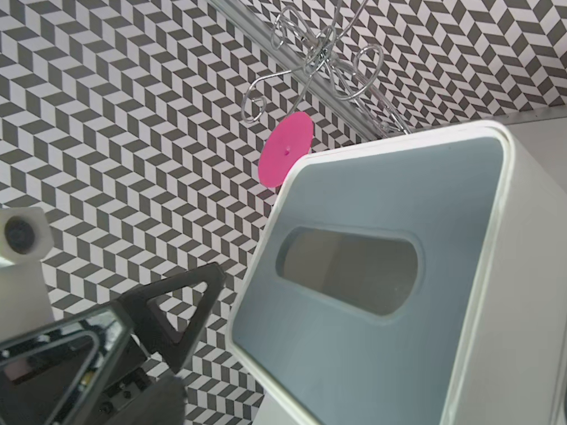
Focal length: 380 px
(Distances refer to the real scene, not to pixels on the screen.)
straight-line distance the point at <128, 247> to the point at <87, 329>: 0.507 m
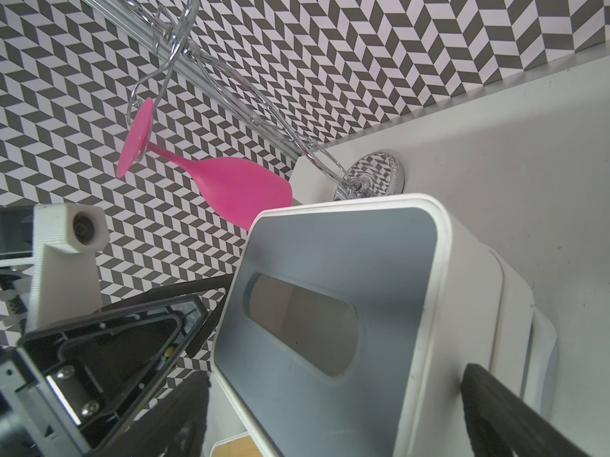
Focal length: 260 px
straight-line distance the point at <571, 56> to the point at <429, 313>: 0.402 m
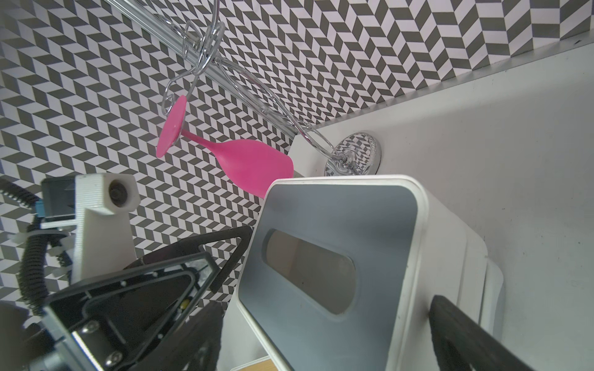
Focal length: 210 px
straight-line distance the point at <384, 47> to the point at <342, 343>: 0.428 m
